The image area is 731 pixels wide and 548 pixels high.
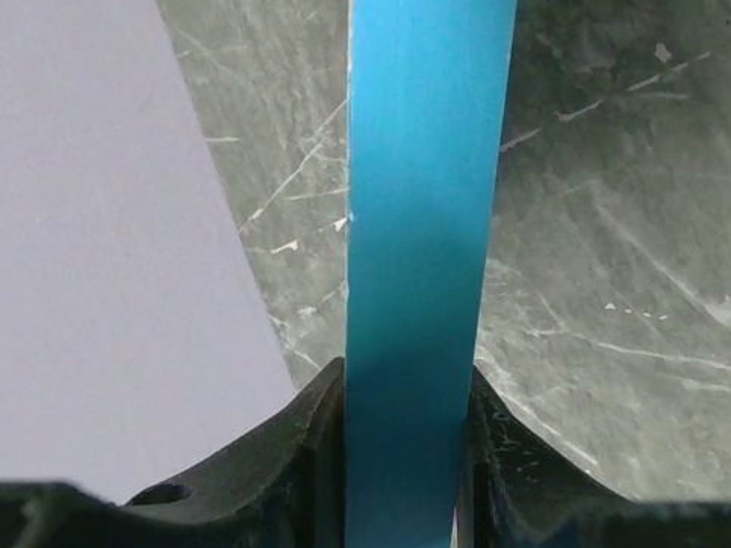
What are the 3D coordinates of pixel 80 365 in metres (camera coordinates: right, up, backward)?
(-0.230, -0.075, -0.556)

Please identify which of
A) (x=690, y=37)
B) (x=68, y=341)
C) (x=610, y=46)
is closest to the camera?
(x=690, y=37)

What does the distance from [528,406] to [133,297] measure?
0.361m

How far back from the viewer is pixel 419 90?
0.290 ft

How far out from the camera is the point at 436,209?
9.4cm

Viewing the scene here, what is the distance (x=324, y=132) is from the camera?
494 mm

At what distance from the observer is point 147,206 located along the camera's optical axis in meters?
0.611

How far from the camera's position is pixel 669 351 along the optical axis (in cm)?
31.5

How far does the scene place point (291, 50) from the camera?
49.7cm

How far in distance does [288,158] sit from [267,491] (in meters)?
0.481

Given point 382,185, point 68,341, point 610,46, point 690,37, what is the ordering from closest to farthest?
point 382,185 → point 690,37 → point 610,46 → point 68,341

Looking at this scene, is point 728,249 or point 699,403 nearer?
point 728,249

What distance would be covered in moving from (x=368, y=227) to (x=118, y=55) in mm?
602

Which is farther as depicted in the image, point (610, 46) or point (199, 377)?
point (199, 377)

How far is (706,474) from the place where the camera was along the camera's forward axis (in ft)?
1.039

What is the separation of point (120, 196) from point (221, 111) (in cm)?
11.6

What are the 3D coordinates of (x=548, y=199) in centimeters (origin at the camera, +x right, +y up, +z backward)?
(10.1, 4.1, -35.0)

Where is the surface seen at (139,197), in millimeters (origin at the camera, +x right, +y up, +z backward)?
(-199, 68, -609)

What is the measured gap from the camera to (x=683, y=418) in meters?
0.319

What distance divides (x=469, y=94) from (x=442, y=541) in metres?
0.078

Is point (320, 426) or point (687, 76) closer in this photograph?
point (320, 426)

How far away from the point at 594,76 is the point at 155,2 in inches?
19.14

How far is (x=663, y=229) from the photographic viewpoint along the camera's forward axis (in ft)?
0.989
